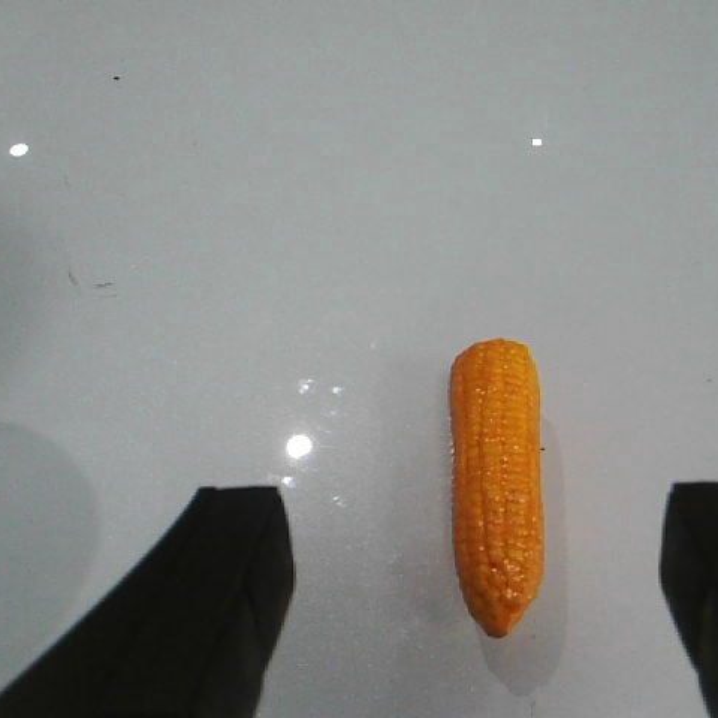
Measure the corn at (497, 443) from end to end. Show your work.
Physical size ≈ 13.4 cm
Edge pixels: (495, 338), (501, 636)
Size in pixels = √((501 − 495)² + (636 − 338)²) = 298 px
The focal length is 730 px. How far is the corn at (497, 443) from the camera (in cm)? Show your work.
Depth = focal length × physical size ÷ size in pixels = 730 × 13.4 ÷ 298 = 32.8 cm
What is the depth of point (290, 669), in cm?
30.8
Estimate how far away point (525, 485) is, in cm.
31.6
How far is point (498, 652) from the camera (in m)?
0.311
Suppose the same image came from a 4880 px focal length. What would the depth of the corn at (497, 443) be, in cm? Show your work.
Depth = focal length × physical size ÷ size in pixels = 4880 × 13.4 ÷ 298 = 219.4 cm
